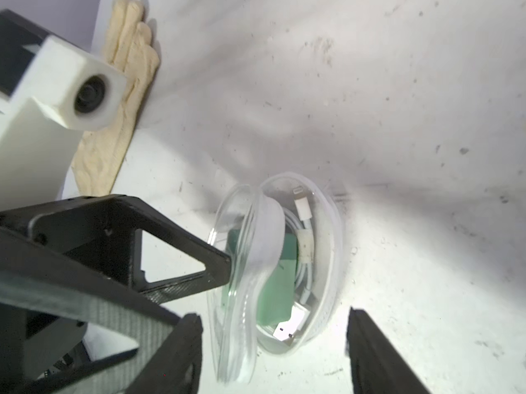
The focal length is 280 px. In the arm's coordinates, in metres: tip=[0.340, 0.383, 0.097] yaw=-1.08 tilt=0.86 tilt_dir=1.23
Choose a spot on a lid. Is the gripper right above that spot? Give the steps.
Lid: at (261, 219)
Spot straight below the gripper: (358, 281)
Gap right in the picture ~ -0.036 m
Gap up in the picture ~ 0.032 m
Picture right, in the arm's axes = (cos(yaw), sin(yaw)) = (cos(-1.08), sin(-1.08)) = (0.471, -0.882)
Picture up, in the arm's axes = (-sin(yaw), cos(yaw)) = (0.882, 0.471)
Move = gap right * picture right + gap up * picture up = -0.036 * (0.471, -0.882) + 0.032 * (0.882, 0.471) = (0.011, 0.047) m
Goal = tip + move = (0.340, 0.383) + (0.011, 0.047) = (0.351, 0.430) m
Distance to move = sqrt(0.011**2 + 0.047**2) = 0.048 m
Lined up (within 0.02 m)? 0.048 >= 0.02, so no
